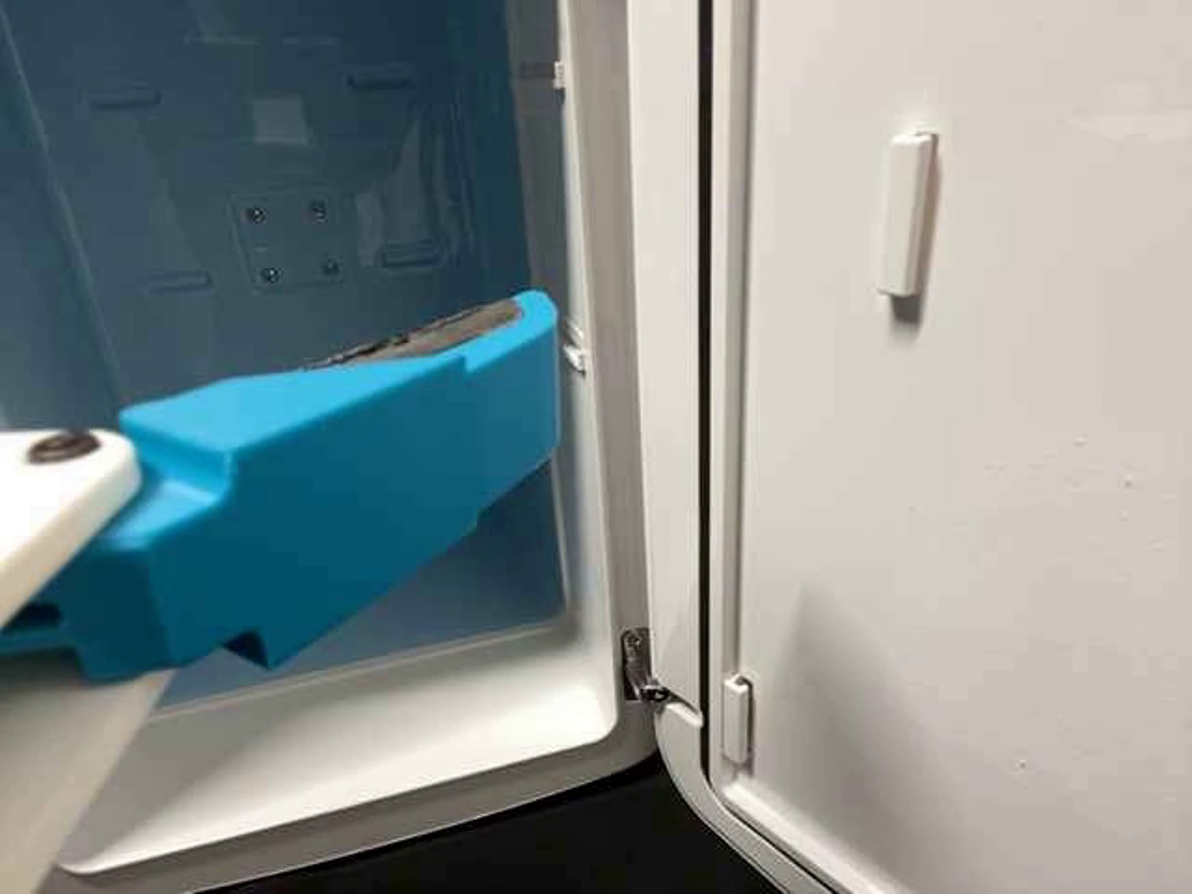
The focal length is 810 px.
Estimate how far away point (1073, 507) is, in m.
0.17
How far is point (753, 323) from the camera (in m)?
0.22
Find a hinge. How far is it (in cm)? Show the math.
Position in the image: (643, 688)
Opposite edges: (626, 632), (650, 700)
Size in pixels = sqrt((650 - 626)^2 + (700 - 632)^2) = 72 px
True size ≈ 2.9 cm
Distance = focal length * true size / size in pixels = 810 * 2.9 / 72 = 32.6 cm
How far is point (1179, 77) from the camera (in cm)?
13.6
